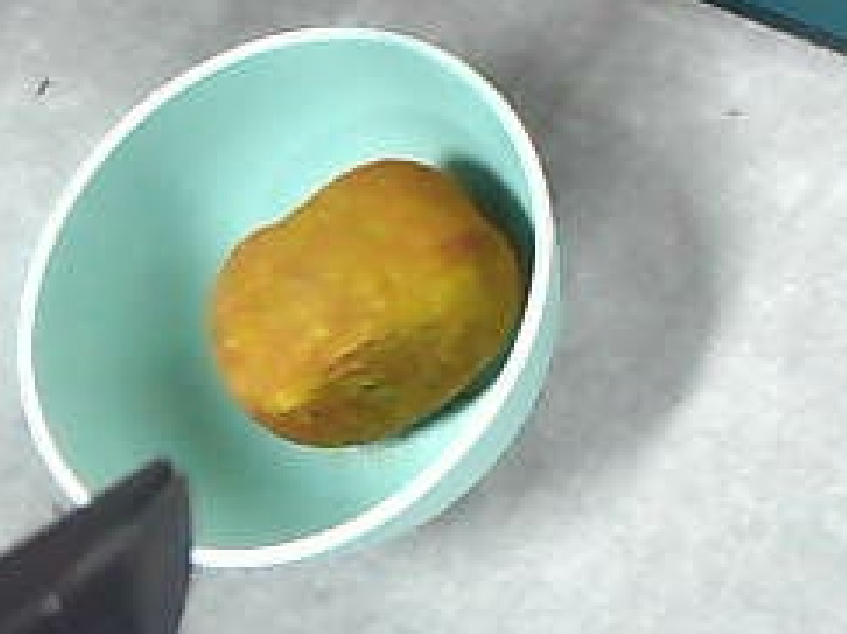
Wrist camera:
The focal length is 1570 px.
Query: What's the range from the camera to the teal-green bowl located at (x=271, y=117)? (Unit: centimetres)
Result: 37.7
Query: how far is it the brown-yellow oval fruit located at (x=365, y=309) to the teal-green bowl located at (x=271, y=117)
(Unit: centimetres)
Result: 6.4
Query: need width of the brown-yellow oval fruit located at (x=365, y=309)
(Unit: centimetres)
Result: 6.6
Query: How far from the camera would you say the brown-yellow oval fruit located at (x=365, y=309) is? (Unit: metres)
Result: 0.338
